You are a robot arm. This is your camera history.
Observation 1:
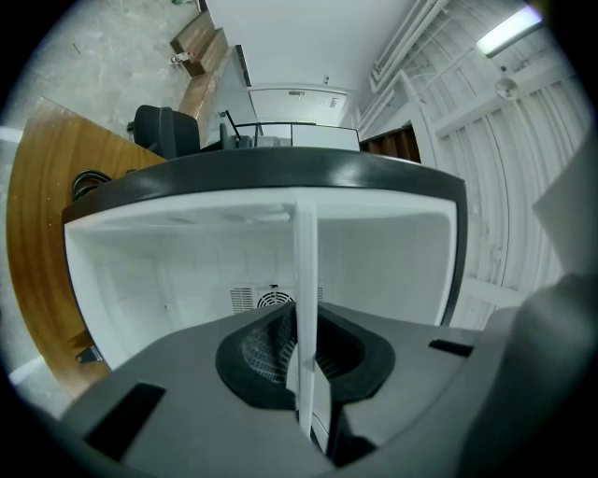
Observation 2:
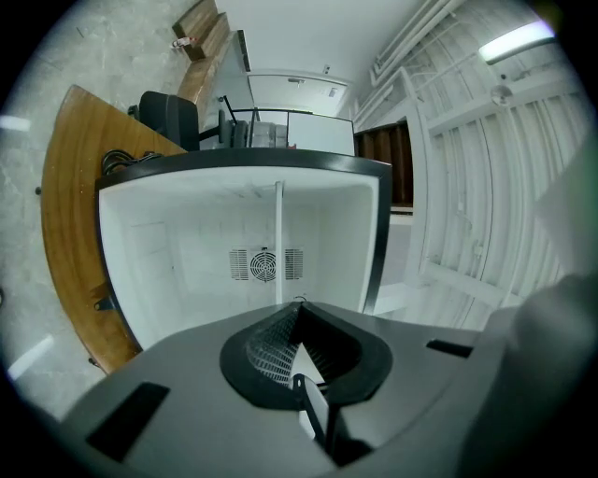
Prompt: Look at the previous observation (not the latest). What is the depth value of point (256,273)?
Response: 25.7 centimeters

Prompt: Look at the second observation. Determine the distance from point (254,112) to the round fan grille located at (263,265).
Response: 202.8 centimeters

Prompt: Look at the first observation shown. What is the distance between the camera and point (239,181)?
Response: 5.7 centimeters

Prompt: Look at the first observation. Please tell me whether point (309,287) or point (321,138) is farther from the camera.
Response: point (321,138)

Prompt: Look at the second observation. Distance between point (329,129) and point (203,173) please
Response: 188.7 centimeters

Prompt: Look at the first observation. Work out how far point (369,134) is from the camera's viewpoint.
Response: 204.4 centimeters

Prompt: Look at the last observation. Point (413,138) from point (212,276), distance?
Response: 217.7 centimeters

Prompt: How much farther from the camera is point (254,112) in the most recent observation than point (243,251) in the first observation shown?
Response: 114.8 centimeters

